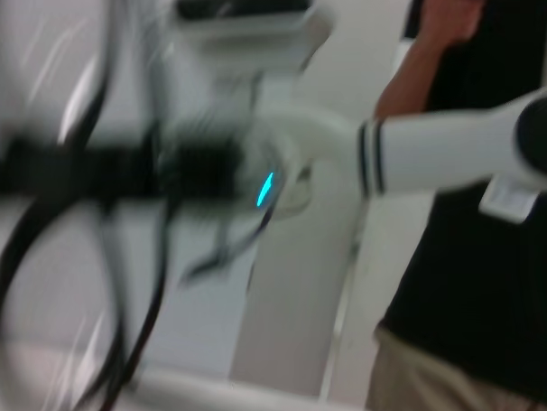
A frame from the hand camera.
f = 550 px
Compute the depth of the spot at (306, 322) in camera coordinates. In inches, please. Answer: ~58.3 in.
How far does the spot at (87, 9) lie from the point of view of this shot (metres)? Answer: ~0.687 m.
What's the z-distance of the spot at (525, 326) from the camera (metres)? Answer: ~0.700 m.
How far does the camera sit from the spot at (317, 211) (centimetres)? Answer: ~147.2 cm.
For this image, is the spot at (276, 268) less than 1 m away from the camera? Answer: No.
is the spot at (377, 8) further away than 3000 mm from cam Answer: No.
